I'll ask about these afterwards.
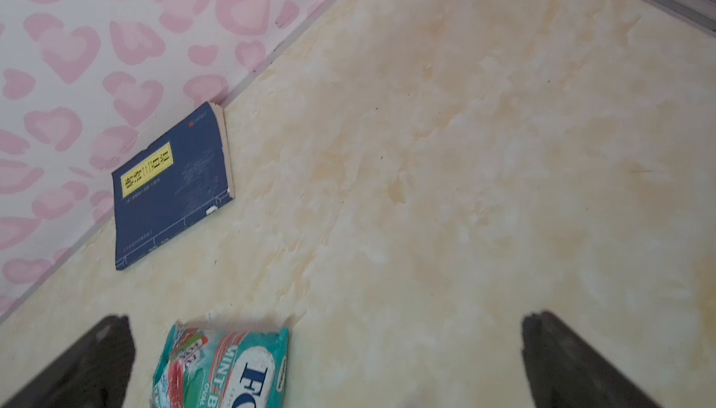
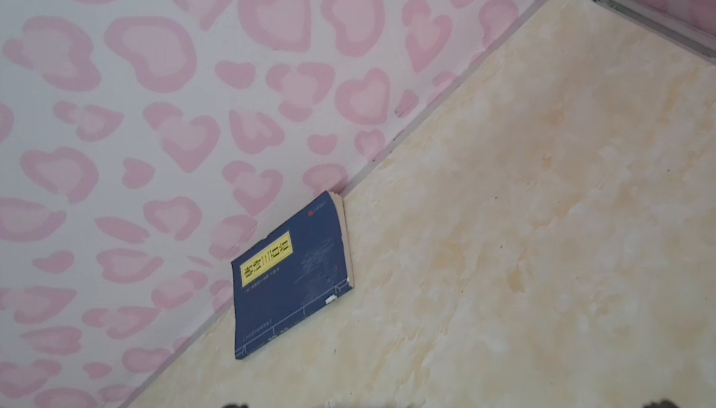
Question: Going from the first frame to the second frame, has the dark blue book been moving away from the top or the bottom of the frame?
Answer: the top

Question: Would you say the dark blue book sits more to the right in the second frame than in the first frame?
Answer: yes

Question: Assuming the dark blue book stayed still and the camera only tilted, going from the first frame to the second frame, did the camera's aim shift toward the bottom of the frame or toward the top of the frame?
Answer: toward the top of the frame

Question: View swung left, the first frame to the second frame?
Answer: yes

